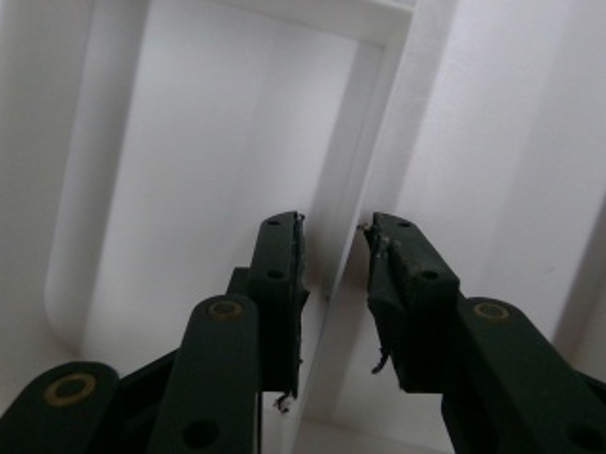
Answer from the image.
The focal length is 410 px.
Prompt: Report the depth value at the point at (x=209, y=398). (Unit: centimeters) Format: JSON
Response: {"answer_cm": 5.2}

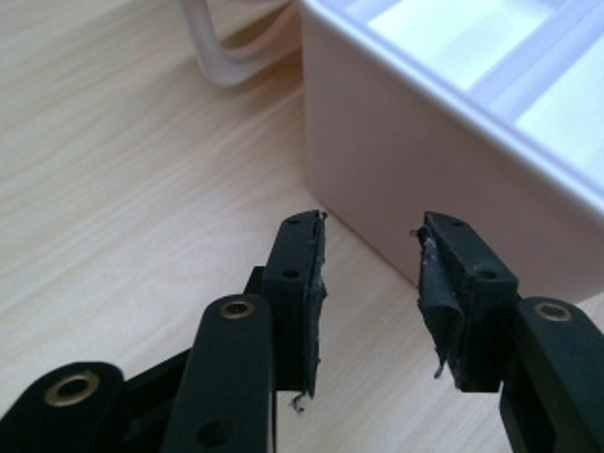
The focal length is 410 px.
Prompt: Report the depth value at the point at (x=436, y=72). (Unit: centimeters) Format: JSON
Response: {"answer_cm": 11.9}

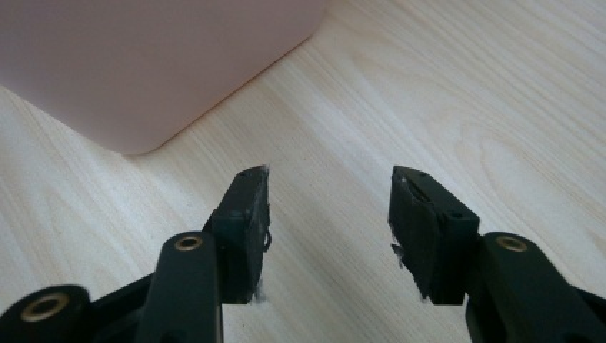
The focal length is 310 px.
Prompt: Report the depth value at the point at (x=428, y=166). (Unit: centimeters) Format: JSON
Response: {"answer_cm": 16.4}

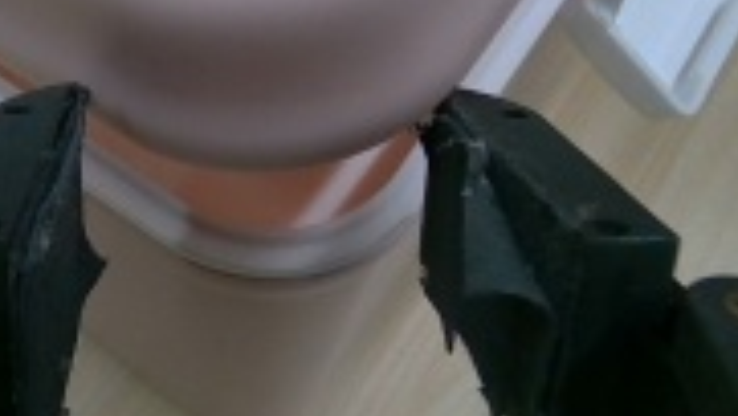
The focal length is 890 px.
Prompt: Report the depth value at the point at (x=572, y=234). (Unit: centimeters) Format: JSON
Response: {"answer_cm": 7.7}

